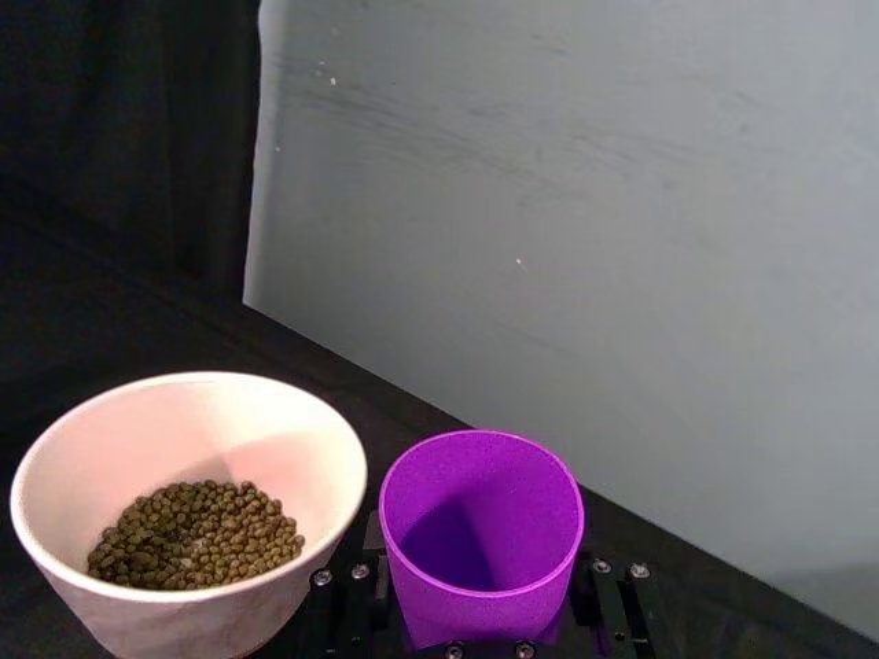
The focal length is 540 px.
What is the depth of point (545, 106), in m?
0.611
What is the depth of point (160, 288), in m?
0.499
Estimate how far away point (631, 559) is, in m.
0.340
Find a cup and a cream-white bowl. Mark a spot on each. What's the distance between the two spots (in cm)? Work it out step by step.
Cup: at (480, 529), depth ≈ 16.7 cm
Cream-white bowl: at (205, 412), depth ≈ 27.9 cm
Gap in the image plane ≈ 13.5 cm
Depth gap = 27.9 - 16.7 = 11.2 cm
Distance = √(gap in the image plane² + depth gap²) = √(13.5² + 11.2²) = 17.5 cm
